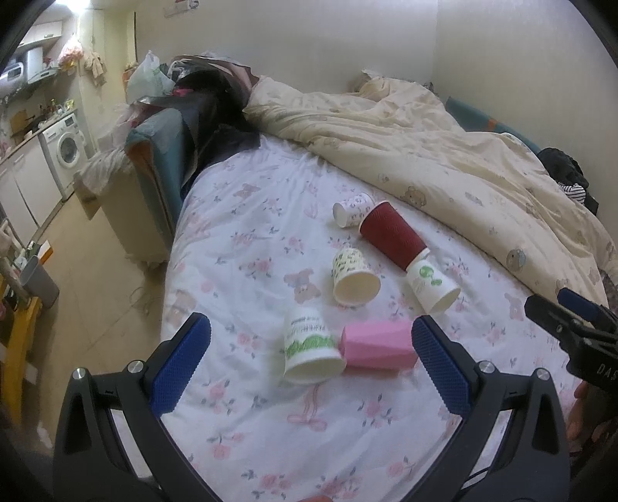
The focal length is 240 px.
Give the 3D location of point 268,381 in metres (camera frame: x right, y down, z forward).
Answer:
(-0.053, 0.167, 0.261)

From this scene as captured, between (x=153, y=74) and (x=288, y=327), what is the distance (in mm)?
1090

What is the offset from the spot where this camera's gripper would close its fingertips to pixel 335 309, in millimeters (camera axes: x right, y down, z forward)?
(37, 56, 214)

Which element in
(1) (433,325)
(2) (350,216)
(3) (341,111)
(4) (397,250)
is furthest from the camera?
(3) (341,111)

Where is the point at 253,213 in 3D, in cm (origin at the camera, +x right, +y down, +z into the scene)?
(-11.8, -7.2, 47.7)

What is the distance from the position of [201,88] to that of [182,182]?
2.015 ft

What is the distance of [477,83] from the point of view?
91.1cm

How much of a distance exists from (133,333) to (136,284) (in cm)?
24.4

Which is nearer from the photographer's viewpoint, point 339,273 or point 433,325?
point 433,325

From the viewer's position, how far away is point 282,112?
30.42 inches

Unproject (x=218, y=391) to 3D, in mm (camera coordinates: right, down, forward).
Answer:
(-113, 177, 238)

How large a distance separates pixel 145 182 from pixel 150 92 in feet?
2.23

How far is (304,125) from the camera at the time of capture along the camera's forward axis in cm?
71.6

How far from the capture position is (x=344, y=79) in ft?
4.05

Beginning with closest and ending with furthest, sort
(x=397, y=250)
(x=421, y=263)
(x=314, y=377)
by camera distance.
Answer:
(x=314, y=377) < (x=421, y=263) < (x=397, y=250)

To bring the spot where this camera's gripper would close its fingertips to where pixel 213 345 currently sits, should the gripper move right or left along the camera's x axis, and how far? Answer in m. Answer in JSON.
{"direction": "left", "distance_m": 0.129}

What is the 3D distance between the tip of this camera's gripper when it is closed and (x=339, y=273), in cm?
20.6

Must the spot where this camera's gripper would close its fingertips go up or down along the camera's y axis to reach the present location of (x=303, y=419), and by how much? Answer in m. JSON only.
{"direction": "down", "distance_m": 0.168}

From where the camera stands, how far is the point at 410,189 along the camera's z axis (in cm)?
51.3

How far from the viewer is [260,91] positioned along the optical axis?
91.6cm

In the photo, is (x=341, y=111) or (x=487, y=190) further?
(x=341, y=111)

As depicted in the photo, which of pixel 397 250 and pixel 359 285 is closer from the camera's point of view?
pixel 359 285

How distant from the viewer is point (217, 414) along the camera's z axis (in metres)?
0.22

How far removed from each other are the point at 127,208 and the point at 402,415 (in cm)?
88.3

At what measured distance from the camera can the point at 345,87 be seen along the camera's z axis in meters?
1.27

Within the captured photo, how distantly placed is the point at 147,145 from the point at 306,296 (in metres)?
0.40

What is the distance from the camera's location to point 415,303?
358mm
